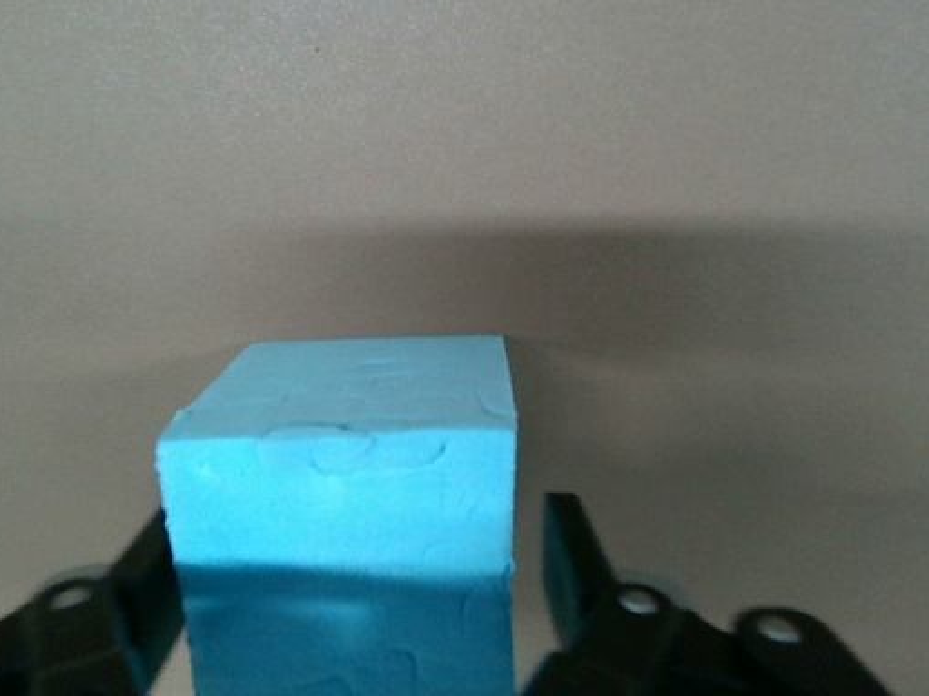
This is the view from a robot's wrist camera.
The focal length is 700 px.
the block at (340,535) lateral position vs fingertips: 0.5 cm left
